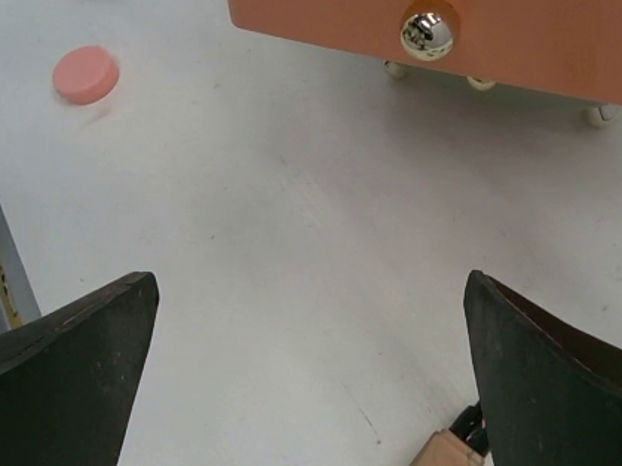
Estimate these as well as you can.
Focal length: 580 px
Input: What depth would a depth sensor at the camera report for pixel [159, 407]? [mm]
Output: 378
Input: Camera distance of pixel [89, 447]? [mm]
Output: 114
Input: Depth estimate for pixel [557, 457], please. [mm]
Output: 91
